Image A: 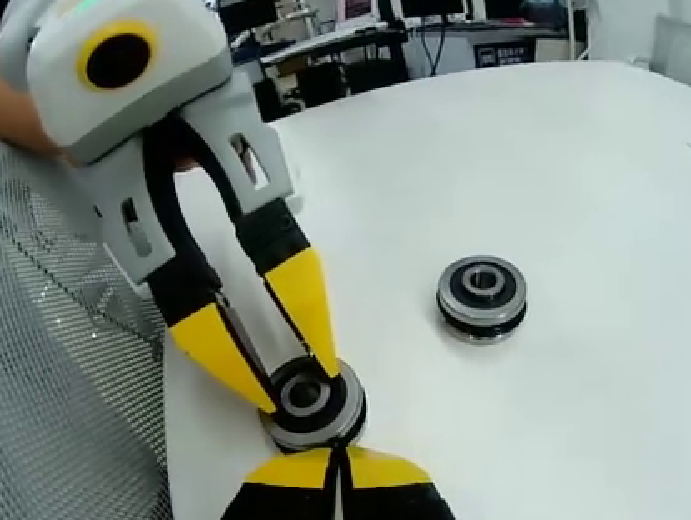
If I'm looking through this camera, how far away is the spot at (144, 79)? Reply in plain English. The distance between the lens and the spot at (144, 79) is 8.2 cm.
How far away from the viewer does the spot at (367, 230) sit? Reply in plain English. The spot at (367, 230) has a depth from the camera of 23.5 cm.
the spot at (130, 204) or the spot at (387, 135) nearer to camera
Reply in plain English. Between the spot at (130, 204) and the spot at (387, 135), the one more in the foreground is the spot at (130, 204).
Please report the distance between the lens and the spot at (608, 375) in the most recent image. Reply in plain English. The camera sees the spot at (608, 375) in the most recent image at a depth of 11.5 cm.
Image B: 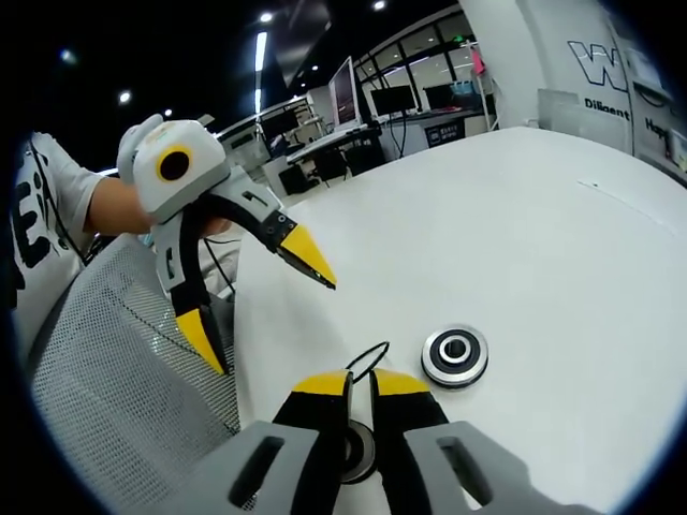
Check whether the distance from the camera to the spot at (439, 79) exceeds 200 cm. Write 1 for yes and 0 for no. 1
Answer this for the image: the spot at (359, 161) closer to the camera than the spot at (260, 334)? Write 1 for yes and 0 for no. 0
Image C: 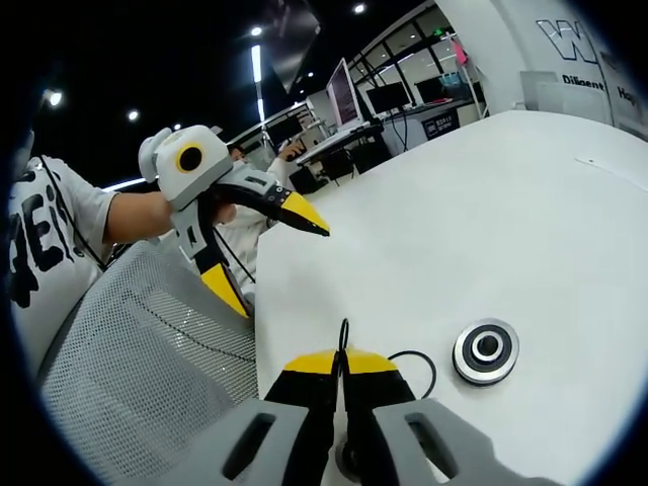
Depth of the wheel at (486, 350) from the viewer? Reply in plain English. The estimated depth of the wheel at (486, 350) from the camera is 8.7 cm.
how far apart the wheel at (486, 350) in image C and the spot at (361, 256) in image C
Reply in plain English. The distance separating the wheel at (486, 350) in image C and the spot at (361, 256) in image C is roughly 17.9 cm.
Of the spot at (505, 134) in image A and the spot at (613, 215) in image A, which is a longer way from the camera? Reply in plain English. From the camera's viewpoint, the farther of the spot at (505, 134) in image A and the spot at (613, 215) in image A is the spot at (505, 134) in image A.
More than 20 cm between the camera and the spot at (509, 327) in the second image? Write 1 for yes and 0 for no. 0
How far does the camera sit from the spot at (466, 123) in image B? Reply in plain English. The depth of the spot at (466, 123) in image B is 171.9 cm.
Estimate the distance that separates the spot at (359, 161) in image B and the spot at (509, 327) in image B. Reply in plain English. The distance separating the spot at (359, 161) in image B and the spot at (509, 327) in image B is roughly 237.5 cm.
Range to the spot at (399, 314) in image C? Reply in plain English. The camera sees the spot at (399, 314) in image C at a depth of 16.3 cm.
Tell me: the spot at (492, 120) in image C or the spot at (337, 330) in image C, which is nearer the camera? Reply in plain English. In the depth comparison of the spot at (492, 120) in image C and the spot at (337, 330) in image C, the closer one is the spot at (337, 330) in image C.
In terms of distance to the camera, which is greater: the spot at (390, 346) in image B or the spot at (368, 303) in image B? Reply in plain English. Of the pair the spot at (390, 346) in image B and the spot at (368, 303) in image B, the one farther out is the spot at (368, 303) in image B.
